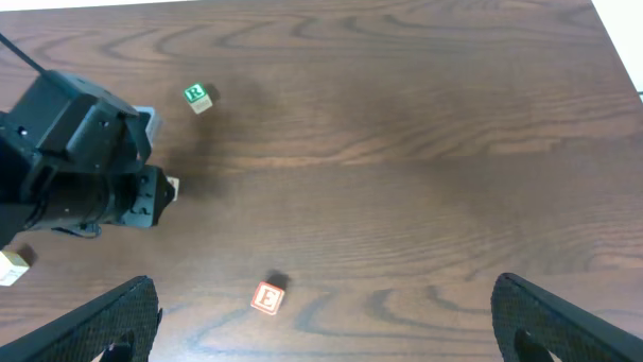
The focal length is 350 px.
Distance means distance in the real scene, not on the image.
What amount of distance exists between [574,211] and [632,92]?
0.822 ft

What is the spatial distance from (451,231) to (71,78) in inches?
17.94

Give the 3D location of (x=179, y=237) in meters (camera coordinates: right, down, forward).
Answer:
(-0.196, 0.078, 0.474)

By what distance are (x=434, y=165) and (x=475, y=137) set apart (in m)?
0.084

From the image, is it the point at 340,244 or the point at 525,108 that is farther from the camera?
the point at 525,108

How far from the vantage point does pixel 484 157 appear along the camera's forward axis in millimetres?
518

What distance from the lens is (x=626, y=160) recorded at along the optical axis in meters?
0.519

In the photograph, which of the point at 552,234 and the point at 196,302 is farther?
the point at 552,234

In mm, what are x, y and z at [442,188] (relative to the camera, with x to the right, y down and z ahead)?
(176, 11, 501)

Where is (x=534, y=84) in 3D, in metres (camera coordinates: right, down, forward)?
(0.352, -0.160, 0.565)

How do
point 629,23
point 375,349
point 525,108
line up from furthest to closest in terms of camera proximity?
point 629,23, point 525,108, point 375,349

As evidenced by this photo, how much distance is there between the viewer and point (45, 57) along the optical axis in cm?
57.8

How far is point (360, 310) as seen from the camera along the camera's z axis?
0.444 metres

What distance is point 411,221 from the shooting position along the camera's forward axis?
0.484 m

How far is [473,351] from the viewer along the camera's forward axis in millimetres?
428

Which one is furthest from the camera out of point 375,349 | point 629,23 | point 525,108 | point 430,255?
point 629,23

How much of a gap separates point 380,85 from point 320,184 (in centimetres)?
19.7

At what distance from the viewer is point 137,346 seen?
89 millimetres

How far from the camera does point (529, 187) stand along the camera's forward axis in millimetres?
503

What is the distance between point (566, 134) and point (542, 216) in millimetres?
147

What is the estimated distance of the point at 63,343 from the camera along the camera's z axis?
66 millimetres

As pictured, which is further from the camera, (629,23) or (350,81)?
(629,23)

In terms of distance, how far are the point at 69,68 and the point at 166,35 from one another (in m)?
0.168
